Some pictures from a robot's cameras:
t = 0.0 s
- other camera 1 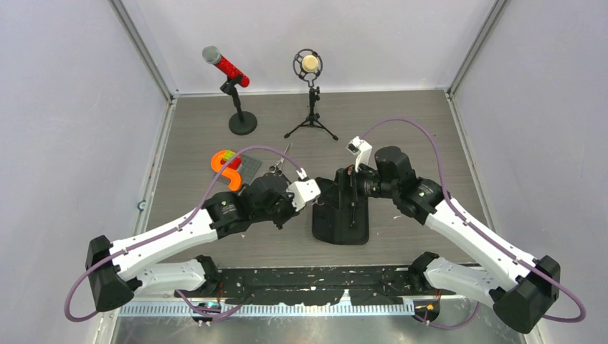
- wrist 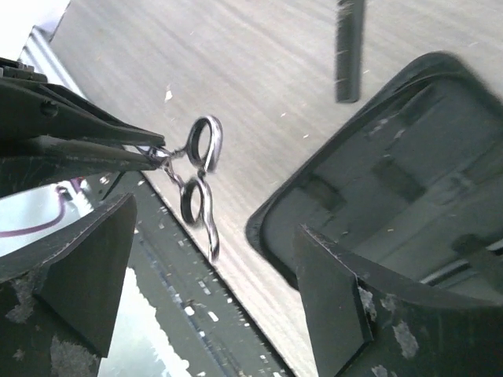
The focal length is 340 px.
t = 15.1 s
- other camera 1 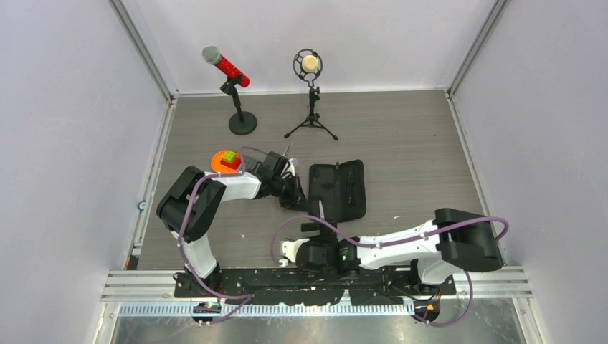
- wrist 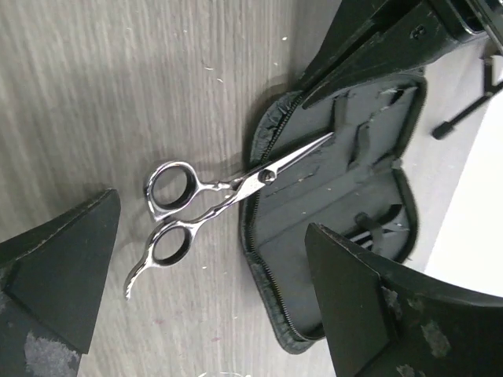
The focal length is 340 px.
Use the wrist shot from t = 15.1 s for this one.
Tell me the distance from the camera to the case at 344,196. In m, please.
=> 0.298 meters
